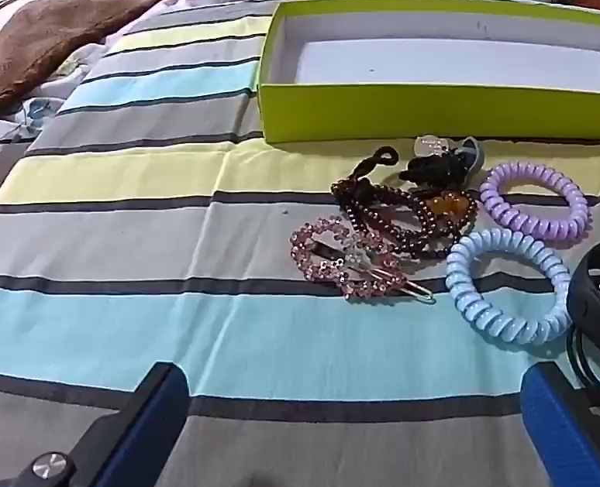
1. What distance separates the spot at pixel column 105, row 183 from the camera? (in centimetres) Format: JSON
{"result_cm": 24.3}
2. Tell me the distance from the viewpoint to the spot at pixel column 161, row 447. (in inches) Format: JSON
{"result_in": 3.8}
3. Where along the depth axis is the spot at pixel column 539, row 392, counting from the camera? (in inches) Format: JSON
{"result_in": 3.9}
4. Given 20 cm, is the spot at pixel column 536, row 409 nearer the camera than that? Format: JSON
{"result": true}
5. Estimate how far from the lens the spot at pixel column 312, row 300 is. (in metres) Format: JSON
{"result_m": 0.178}
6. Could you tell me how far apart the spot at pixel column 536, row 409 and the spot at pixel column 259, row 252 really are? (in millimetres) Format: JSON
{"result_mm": 128}
